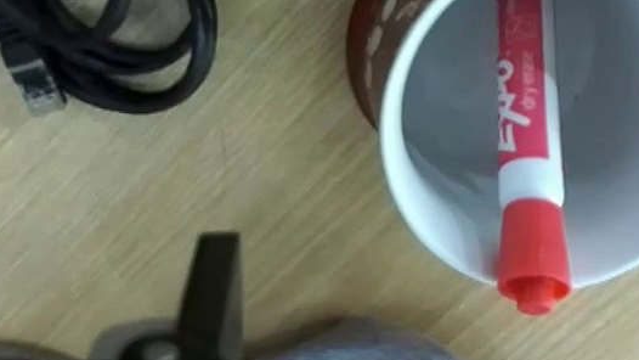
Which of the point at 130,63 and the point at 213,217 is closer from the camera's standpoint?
the point at 130,63

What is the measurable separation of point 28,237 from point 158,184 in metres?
0.050

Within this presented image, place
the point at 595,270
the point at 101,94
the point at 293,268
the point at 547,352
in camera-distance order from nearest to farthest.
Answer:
the point at 595,270, the point at 101,94, the point at 293,268, the point at 547,352

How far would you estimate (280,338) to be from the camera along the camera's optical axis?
338 mm

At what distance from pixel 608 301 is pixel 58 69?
22.0 centimetres

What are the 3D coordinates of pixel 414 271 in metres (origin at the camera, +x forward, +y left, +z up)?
(0.333, -0.035, -0.034)

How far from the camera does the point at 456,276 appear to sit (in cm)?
33.6

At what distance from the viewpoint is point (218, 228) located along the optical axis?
0.320 metres

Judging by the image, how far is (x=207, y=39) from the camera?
0.262m

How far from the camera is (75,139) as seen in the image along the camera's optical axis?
30.3 cm

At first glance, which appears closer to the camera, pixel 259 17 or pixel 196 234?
pixel 259 17

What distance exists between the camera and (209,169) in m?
0.312

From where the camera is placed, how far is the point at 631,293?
1.135ft

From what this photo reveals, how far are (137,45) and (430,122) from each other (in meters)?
0.102

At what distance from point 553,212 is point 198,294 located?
111mm

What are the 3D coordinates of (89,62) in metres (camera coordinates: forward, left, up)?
(0.281, 0.073, 0.037)

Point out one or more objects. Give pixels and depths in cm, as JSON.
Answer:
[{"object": "red-brown mug", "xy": [637, 78], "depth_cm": 27.2}]

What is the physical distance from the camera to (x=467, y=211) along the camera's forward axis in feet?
0.836
